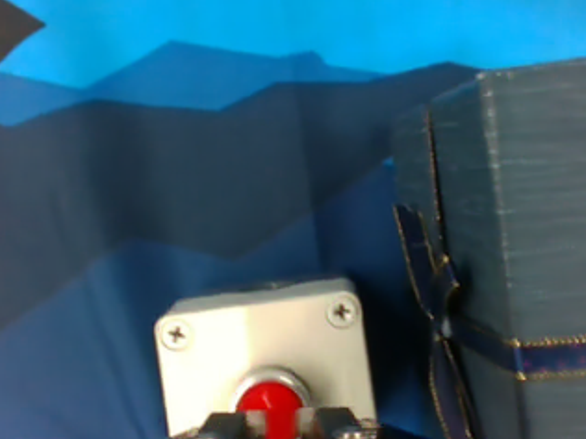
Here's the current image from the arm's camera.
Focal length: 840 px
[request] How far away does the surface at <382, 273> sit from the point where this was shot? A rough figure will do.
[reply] 0.37 m
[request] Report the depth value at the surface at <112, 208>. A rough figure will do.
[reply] 0.37 m
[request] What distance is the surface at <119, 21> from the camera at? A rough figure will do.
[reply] 0.37 m
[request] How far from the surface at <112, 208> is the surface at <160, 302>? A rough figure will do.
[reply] 0.05 m
